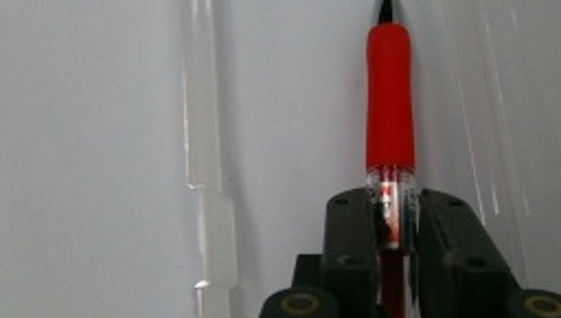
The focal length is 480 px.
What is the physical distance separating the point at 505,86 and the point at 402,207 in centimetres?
5.8

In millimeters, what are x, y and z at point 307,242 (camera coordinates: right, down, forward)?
(7, 22, 123)

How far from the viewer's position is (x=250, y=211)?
5.04 inches

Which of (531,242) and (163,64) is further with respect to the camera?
(163,64)

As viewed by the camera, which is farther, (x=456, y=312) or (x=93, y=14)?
(x=93, y=14)

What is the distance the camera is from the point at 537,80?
12.4 cm

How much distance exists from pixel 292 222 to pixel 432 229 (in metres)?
0.050

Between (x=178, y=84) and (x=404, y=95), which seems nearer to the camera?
(x=404, y=95)

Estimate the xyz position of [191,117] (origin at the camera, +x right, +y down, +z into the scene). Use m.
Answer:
(-0.024, -0.011, 0.138)

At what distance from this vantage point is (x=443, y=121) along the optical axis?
12.5 cm

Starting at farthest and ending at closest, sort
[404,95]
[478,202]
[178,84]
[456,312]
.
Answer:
[178,84] → [478,202] → [404,95] → [456,312]

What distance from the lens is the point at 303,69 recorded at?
0.136 m

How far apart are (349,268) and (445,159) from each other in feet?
0.212

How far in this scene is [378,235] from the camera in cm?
9.1

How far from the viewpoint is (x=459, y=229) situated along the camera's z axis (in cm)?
7.8

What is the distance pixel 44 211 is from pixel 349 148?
0.277ft

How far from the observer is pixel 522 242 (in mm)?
114

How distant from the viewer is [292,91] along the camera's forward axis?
13.5 cm

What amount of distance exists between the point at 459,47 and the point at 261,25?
56 millimetres

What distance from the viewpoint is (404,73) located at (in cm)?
10.0

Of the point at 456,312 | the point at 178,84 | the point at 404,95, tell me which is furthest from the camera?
the point at 178,84

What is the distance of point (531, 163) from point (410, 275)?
0.055 metres

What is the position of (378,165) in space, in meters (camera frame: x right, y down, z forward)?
(0.020, 0.001, 0.094)
